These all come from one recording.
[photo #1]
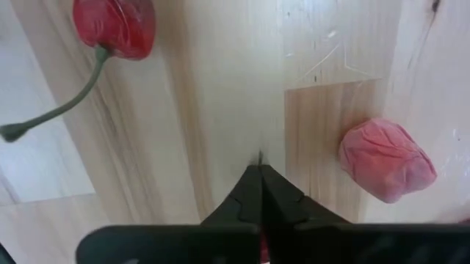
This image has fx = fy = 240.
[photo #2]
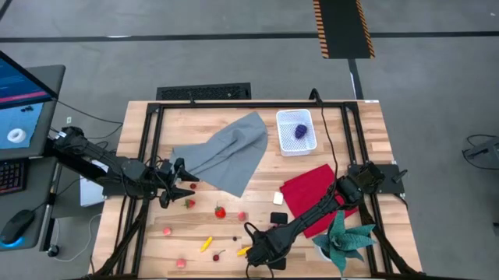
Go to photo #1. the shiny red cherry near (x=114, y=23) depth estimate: 58 mm
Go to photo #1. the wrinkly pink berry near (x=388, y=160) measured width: 30 mm
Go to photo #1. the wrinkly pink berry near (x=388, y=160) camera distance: 82 mm
